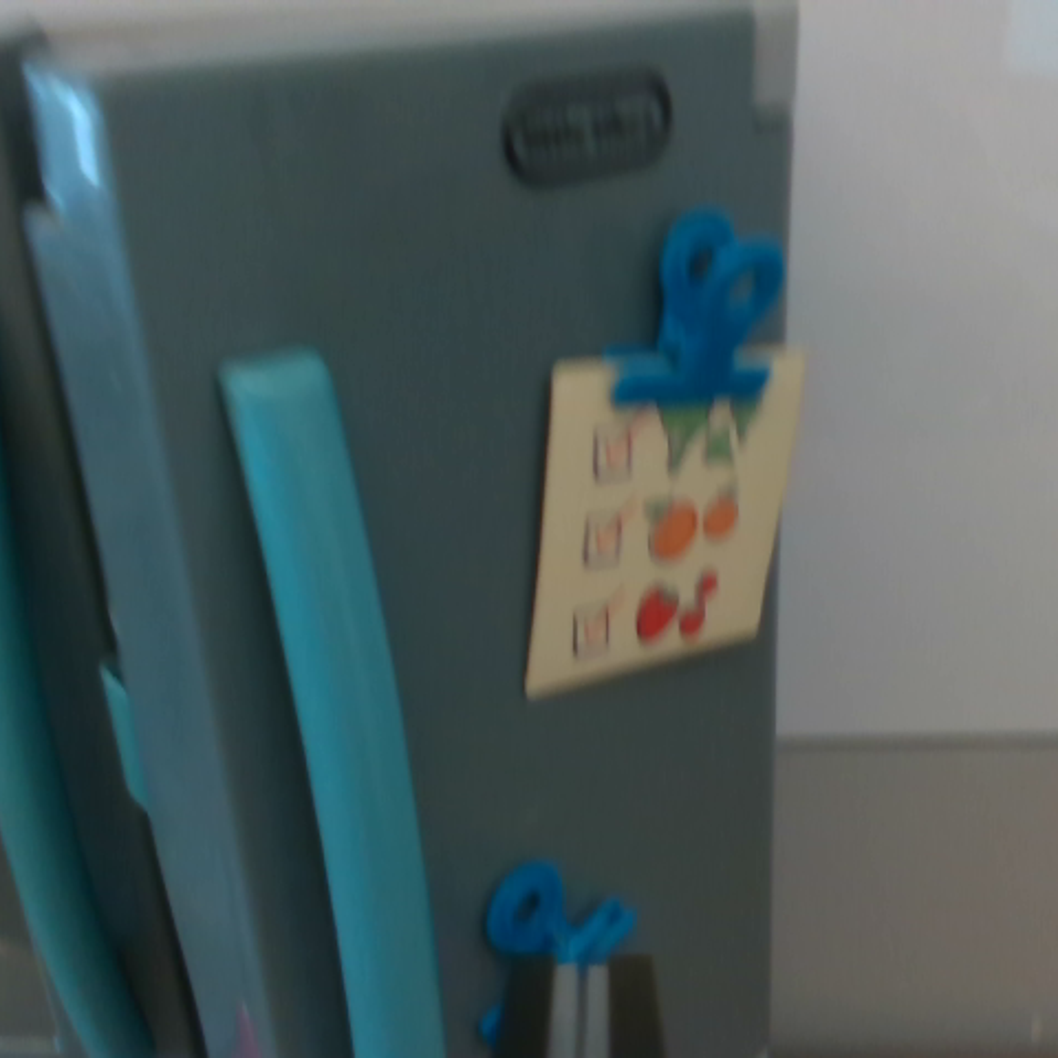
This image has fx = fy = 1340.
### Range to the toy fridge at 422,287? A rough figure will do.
The z-distance from the camera to the toy fridge at 422,287 is 26cm.

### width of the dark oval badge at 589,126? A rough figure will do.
For the dark oval badge at 589,126, the width is 2cm.

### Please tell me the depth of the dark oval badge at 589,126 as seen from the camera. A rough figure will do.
The dark oval badge at 589,126 sits 28cm from the camera.

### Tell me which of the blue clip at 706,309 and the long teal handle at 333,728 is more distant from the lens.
Out of the blue clip at 706,309 and the long teal handle at 333,728, the one further from the camera is the blue clip.

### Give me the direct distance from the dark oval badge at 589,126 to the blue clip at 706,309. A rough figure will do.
Measured in 3D, the distance from the dark oval badge at 589,126 to the blue clip at 706,309 is 5cm.

